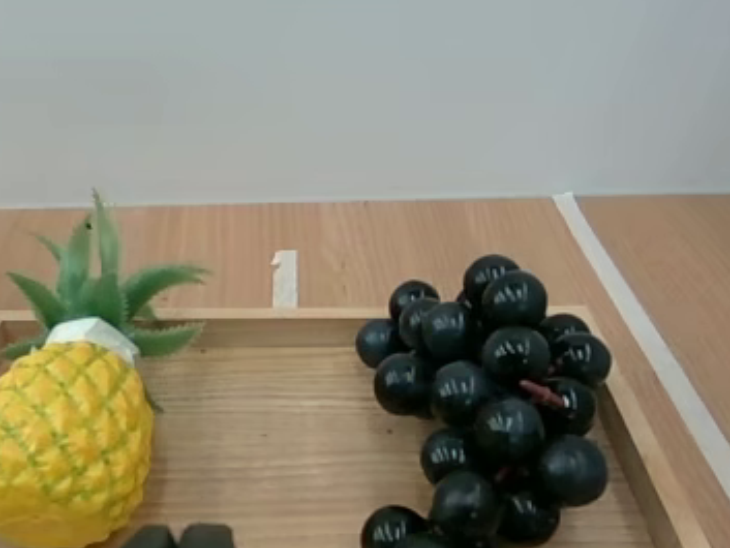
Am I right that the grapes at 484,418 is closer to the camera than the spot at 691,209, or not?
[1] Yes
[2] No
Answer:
1
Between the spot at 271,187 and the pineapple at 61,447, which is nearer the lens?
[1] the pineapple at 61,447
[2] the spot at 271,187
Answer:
1
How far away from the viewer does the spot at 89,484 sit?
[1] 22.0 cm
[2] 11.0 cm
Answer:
1
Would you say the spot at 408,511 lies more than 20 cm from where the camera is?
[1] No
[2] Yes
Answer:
2
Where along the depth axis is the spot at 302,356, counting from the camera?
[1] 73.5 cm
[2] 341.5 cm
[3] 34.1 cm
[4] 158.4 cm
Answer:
3
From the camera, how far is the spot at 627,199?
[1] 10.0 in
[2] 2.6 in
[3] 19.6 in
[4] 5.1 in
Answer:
3
